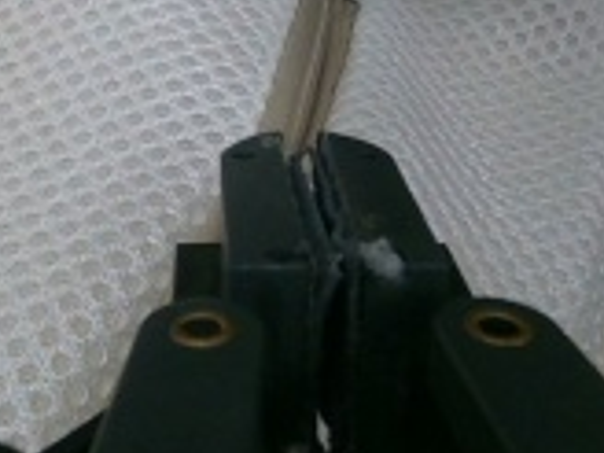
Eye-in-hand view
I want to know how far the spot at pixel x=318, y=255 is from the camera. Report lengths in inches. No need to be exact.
3 in from the camera.

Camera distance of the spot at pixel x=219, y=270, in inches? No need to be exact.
Roughly 3 in.

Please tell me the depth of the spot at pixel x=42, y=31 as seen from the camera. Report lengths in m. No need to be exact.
The depth is 0.15 m.

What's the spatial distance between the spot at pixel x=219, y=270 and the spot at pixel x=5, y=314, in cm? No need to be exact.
Estimated: 6 cm.

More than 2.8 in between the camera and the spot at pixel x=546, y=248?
Yes

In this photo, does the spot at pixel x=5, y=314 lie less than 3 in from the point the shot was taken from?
No

